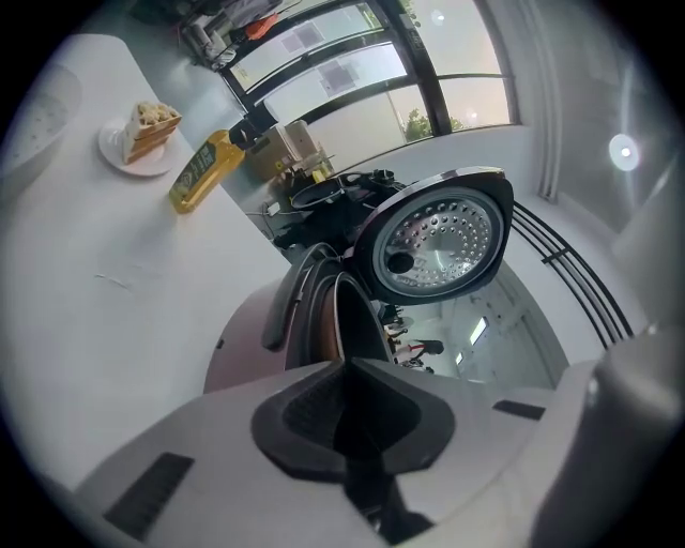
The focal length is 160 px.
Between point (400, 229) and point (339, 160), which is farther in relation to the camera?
point (339, 160)

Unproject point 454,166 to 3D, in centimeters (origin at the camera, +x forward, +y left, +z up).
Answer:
(201.6, -175.6, 180.0)

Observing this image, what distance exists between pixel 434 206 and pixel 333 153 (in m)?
2.706

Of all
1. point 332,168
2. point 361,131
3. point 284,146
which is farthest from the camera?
point 332,168

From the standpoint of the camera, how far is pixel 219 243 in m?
0.245

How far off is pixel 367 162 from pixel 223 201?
2.498m

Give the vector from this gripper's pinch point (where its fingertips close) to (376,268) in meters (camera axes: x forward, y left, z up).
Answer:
(0.160, -0.044, 0.069)

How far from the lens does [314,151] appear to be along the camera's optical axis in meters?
1.774

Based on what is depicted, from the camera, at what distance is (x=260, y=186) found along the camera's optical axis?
5.223 feet

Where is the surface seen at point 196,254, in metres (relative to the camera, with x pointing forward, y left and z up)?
(0.197, 0.231, 0.036)

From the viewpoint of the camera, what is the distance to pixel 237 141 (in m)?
0.141

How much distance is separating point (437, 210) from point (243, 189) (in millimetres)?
1783

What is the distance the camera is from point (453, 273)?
28.6 centimetres

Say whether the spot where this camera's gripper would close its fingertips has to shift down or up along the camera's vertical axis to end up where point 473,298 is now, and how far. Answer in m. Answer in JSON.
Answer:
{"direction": "down", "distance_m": 0.309}

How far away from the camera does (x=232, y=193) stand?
119.0cm

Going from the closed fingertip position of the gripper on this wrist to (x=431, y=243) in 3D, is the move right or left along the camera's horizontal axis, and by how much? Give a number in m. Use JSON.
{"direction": "right", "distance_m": 0.132}

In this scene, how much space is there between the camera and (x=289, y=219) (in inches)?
78.53

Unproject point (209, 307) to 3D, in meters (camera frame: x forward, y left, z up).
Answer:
(0.196, 0.202, -0.045)

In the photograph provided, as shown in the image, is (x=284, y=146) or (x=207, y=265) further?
(x=284, y=146)

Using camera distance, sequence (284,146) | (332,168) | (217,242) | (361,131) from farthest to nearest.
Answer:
(332,168) → (361,131) → (284,146) → (217,242)

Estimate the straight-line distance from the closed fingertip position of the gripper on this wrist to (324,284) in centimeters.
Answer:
6.9

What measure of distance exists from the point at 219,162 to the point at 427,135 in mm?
3093

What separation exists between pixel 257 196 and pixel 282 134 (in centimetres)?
76.1

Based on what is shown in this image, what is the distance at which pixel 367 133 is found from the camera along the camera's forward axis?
6.357 feet

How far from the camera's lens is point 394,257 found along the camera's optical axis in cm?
26.5

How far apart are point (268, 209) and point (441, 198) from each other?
1817 millimetres

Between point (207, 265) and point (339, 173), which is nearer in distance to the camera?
point (207, 265)
